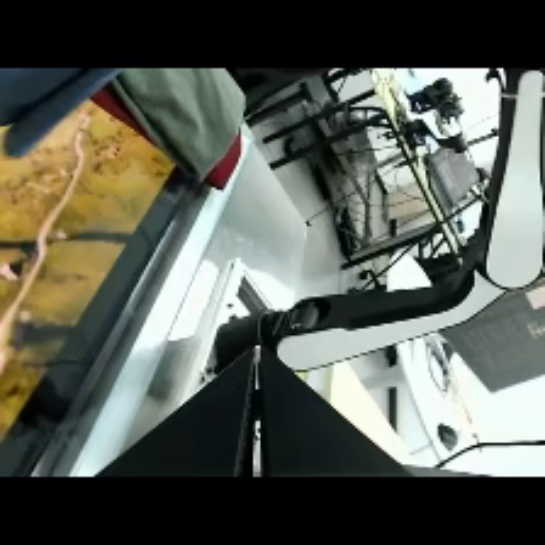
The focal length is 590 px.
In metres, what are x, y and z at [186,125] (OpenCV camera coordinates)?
(-0.097, -0.224, 0.835)

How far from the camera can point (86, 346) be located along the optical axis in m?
0.616

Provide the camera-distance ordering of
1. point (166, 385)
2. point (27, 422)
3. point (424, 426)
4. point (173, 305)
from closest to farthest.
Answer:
point (166, 385)
point (27, 422)
point (173, 305)
point (424, 426)

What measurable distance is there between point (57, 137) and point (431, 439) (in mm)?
1266

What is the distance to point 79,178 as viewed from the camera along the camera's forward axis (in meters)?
0.677

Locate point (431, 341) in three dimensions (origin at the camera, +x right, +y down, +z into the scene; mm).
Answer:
(568, 192, 1865)

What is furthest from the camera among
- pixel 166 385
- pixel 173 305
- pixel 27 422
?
pixel 173 305

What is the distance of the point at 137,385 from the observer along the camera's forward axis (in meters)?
0.656

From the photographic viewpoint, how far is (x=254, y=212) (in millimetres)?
1076

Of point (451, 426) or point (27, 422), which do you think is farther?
point (451, 426)

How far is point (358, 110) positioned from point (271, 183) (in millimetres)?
2105

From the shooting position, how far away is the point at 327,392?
40.33 inches

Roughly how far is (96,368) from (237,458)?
0.548 meters

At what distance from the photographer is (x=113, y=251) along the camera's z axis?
69.3 centimetres

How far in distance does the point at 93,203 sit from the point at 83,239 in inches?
2.26

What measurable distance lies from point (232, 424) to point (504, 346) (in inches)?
66.61

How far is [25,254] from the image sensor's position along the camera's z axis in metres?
0.574

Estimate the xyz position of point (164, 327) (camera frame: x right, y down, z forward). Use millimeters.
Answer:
(-113, 57, 738)

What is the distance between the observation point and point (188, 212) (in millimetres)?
873

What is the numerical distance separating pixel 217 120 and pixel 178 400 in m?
0.775

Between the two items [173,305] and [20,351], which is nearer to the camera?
[20,351]

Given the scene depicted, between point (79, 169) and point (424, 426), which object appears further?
point (424, 426)

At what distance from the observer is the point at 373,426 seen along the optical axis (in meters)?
1.142
